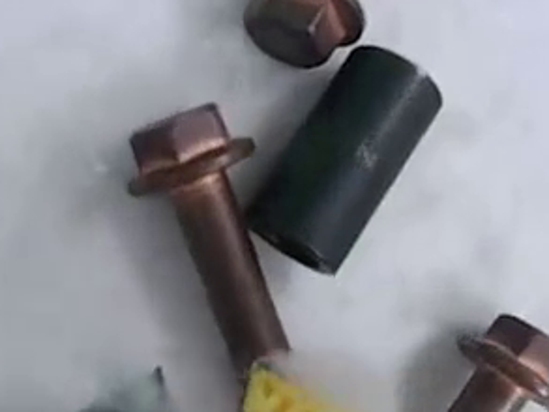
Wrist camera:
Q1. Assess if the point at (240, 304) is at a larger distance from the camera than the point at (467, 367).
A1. nope

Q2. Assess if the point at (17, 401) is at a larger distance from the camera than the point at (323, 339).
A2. nope

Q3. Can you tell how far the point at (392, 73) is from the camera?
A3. around 14.4 cm

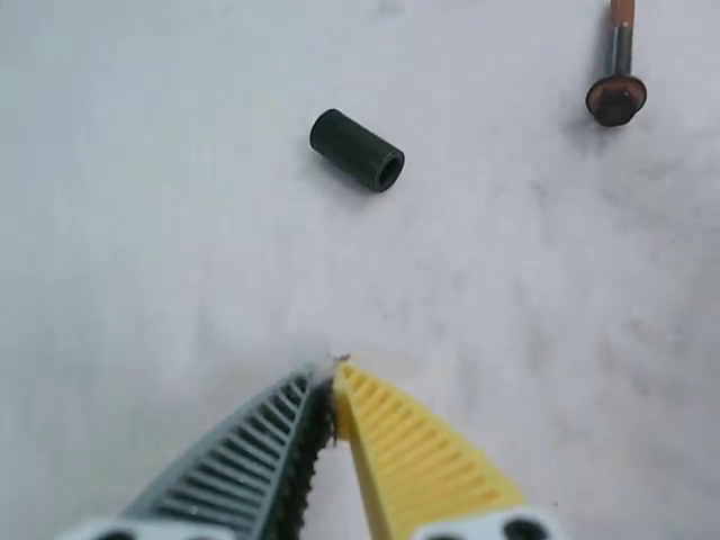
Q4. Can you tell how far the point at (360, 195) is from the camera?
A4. around 20.1 cm

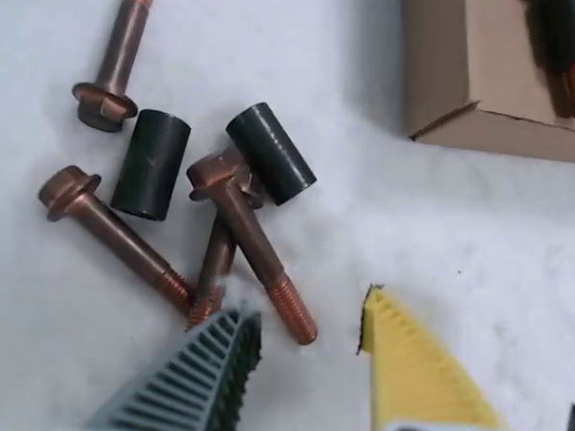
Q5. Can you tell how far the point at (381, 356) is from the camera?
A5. around 10.6 cm

